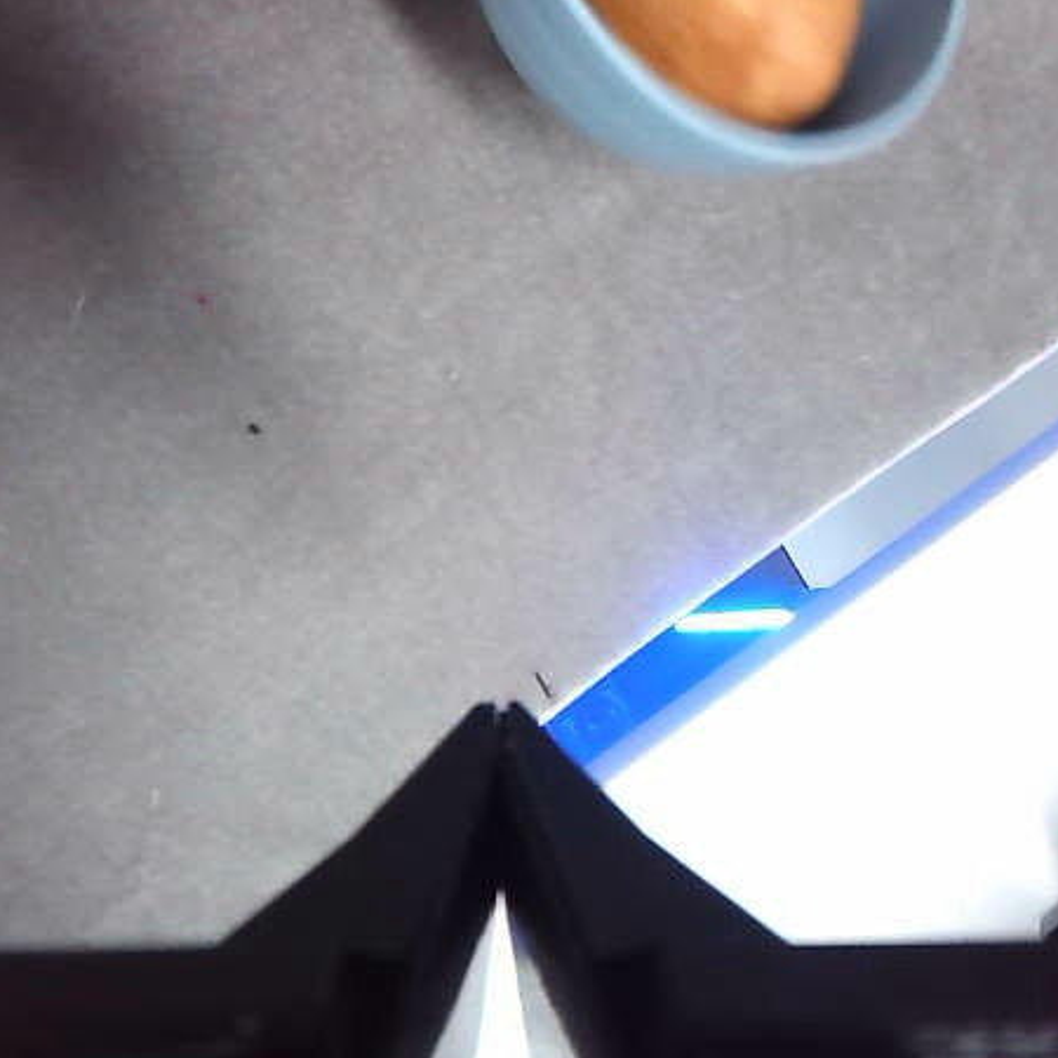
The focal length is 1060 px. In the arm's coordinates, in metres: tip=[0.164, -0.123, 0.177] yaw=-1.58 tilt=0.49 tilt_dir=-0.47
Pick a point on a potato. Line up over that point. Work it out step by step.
Potato: pixel (748, 34)
Spot straight below the gripper: (357, 678)
Gap right in the image ≈ 0.087 m
Gap up in the image ≈ 0.156 m
Image right, in the arm's axes = (cos(yaw), sin(yaw)) = (cos(-1.58), sin(-1.58)) = (-0.009, -1.000)
Image up, in the arm's axes = (-sin(yaw), cos(yaw)) = (1.000, -0.009)
Move = gap right · image right + gap up · image up = 0.087 · (-0.009, -1.000) + 0.156 · (1.000, -0.009) = (0.155, -0.088) m
Target = tip + move = (0.164, -0.123) + (0.155, -0.088) = (0.319, -0.211) m
Distance to move = √(0.155² + (-0.088)²) = 0.178 m
Lined up before moving (within 0.02 m)? 0.178 ≥ 0.02, so no
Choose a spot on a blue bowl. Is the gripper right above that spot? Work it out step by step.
Blue bowl: pixel (560, 45)
Spot straight below the gripper: (357, 678)
Gap right in the image ≈ 0.038 m
Gap up in the image ≈ 0.144 m
Image right, in the arm's axes = (cos(yaw), sin(yaw)) = (cos(-1.58), sin(-1.58)) = (-0.009, -1.000)
Image up, in the arm's axes = (-sin(yaw), cos(yaw)) = (1.000, -0.009)
Move = gap right · image right + gap up · image up = 0.038 · (-0.009, -1.000) + 0.144 · (1.000, -0.009) = (0.144, -0.039) m
Target = tip + move = (0.164, -0.123) + (0.144, -0.039) = (0.308, -0.162) m
Distance to move = √(0.144² + (-0.039)²) = 0.149 m
Lined up (within 0.02 m)? 0.149 ≥ 0.02, so no
